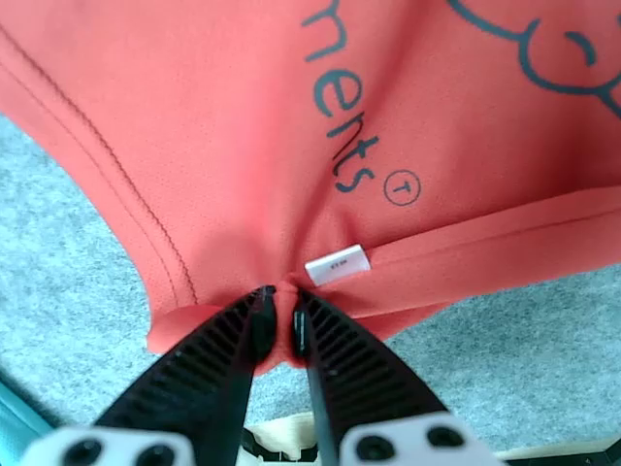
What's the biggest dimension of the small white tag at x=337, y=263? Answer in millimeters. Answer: 20
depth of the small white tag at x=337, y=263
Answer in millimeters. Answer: 146
